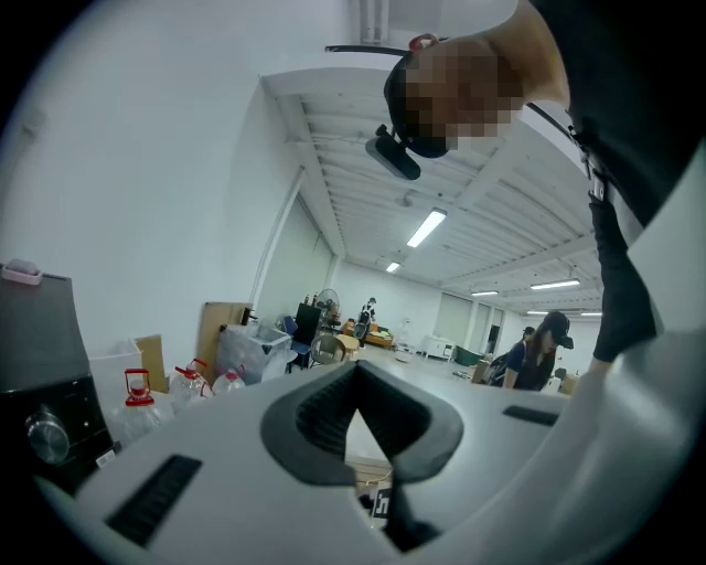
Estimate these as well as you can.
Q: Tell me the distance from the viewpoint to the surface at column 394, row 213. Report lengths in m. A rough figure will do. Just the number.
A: 2.5
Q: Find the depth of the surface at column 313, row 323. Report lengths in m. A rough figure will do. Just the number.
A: 2.5
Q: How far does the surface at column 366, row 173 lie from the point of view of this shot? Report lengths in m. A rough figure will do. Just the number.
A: 1.8
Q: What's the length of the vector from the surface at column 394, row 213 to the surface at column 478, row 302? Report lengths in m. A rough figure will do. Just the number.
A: 5.2
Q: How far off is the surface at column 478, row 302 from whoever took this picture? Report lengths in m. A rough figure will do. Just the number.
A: 5.3
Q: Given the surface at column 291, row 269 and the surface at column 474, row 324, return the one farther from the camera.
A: surface at column 474, row 324
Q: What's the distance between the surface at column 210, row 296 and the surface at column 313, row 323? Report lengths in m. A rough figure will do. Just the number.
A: 1.6
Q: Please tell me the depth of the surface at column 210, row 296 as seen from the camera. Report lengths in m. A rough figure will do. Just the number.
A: 1.0
